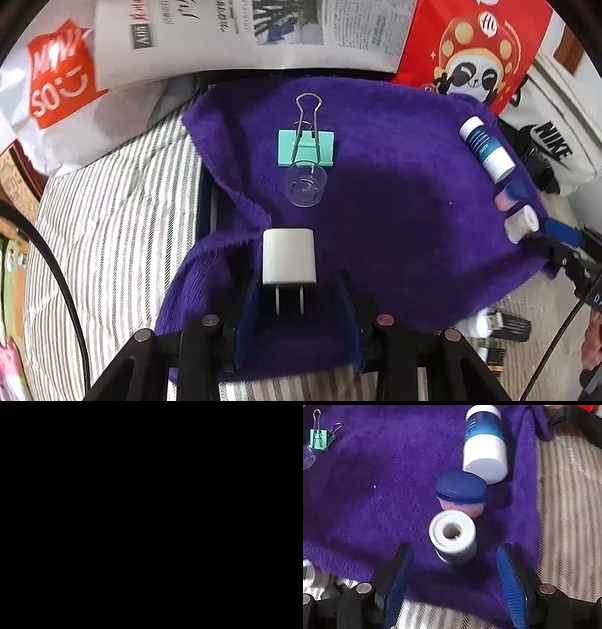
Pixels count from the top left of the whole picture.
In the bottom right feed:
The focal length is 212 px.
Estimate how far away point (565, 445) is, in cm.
21.1
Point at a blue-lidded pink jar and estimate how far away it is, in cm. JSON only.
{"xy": [461, 497], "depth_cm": 14.3}
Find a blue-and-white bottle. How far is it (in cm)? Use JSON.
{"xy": [485, 442], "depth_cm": 16.6}
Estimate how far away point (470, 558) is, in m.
0.15
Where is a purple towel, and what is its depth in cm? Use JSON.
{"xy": [382, 480], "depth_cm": 19.7}
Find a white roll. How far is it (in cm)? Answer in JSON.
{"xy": [452, 536], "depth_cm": 13.8}
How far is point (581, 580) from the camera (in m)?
0.13
